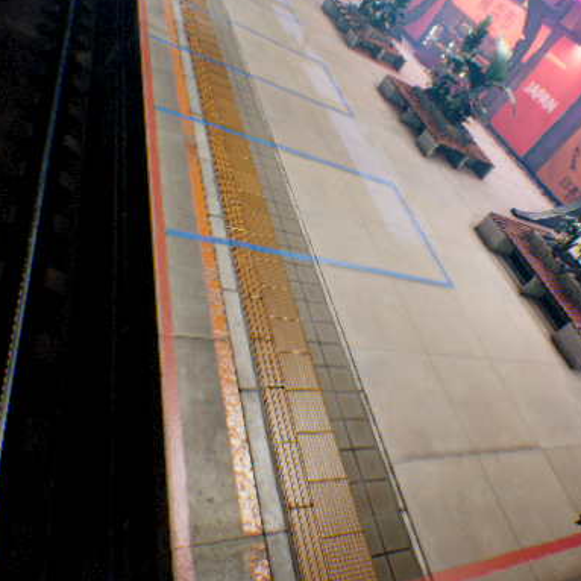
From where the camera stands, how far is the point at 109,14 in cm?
1215

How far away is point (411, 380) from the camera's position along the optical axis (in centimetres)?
691

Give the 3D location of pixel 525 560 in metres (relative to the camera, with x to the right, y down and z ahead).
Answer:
(2.71, 3.03, 5.89)

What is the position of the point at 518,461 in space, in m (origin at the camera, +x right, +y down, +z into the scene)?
(3.16, 2.31, 6.92)

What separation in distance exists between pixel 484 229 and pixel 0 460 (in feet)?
33.7

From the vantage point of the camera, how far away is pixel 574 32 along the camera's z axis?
1681 centimetres

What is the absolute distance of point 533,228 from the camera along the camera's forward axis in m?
12.2

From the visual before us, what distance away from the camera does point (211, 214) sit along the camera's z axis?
7.07m

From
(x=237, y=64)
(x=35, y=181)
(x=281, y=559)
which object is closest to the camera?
(x=281, y=559)

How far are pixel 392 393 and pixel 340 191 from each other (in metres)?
4.43

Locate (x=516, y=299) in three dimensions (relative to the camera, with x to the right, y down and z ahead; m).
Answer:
(4.89, 0.16, 10.30)

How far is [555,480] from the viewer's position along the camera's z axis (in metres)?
7.08

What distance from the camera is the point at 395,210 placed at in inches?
401

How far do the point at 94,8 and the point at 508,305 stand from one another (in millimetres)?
12478

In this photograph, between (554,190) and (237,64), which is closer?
(237,64)

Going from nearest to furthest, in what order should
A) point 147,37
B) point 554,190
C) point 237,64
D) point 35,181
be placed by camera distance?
point 35,181 → point 147,37 → point 237,64 → point 554,190

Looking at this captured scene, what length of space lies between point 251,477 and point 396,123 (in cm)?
1215

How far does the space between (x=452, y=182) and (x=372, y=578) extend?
1081cm

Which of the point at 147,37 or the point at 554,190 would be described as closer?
the point at 147,37

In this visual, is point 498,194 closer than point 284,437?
No

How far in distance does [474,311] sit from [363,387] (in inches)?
148

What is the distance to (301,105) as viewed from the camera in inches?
448

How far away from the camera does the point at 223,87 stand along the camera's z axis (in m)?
9.95
